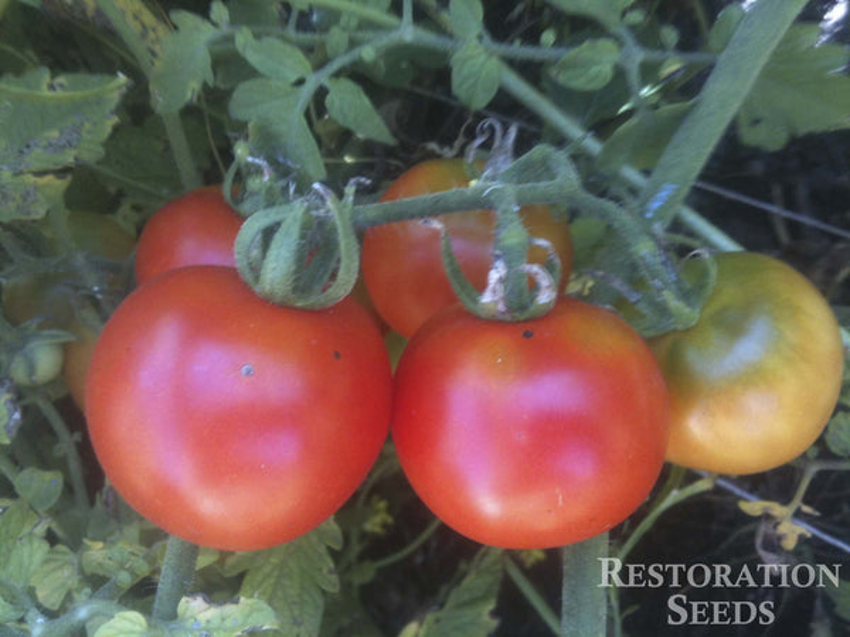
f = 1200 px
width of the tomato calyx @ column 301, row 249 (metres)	0.027
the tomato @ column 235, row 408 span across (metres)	0.066
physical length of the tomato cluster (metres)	0.165
